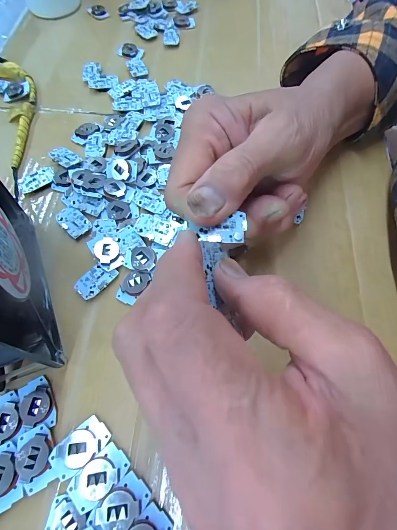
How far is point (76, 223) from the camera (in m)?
0.211
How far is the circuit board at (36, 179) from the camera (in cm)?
23.1
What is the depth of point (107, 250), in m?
0.198
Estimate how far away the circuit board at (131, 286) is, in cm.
19.1
